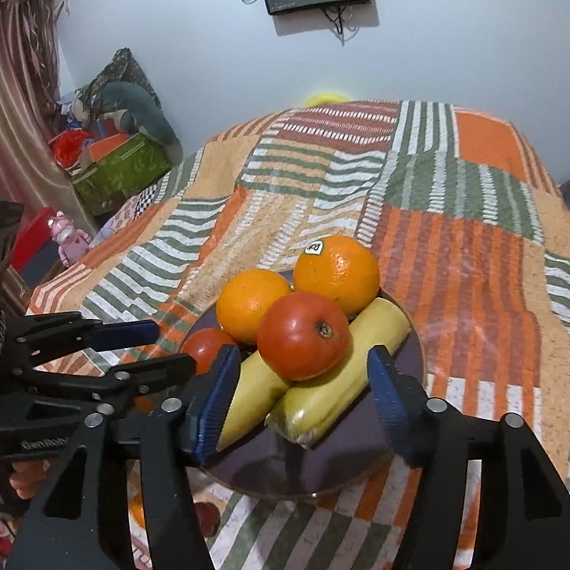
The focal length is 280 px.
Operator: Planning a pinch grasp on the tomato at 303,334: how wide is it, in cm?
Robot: 5.0 centimetres
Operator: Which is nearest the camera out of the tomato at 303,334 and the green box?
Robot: the tomato
